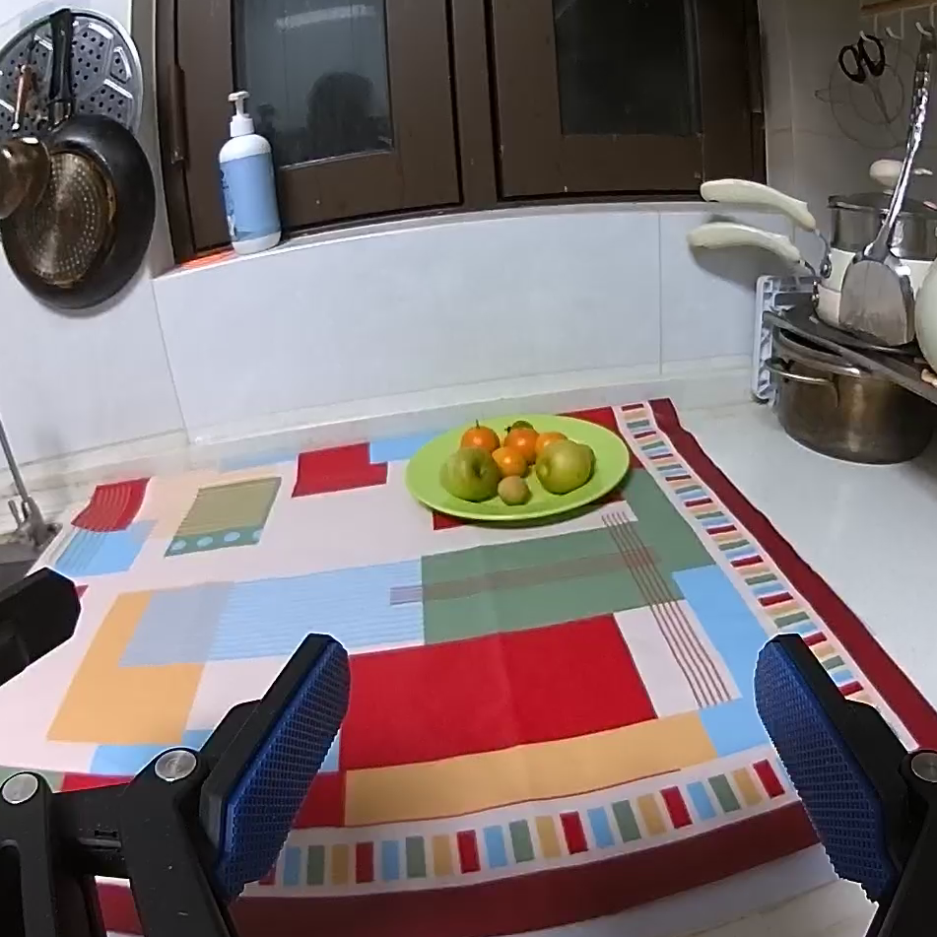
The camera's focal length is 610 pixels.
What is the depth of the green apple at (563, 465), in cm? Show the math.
Physical span ≈ 5.7 cm
Endpoints: (538, 479), (592, 451)
Span in the image = √((592 − 538)² + (479 − 451)²) = 61 px
Distance from the camera = focal length × physical span ÷ span in the image = 610 × 5.7 ÷ 61 = 57.0 cm
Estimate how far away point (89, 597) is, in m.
0.44
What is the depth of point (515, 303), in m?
0.67
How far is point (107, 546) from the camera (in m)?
0.52
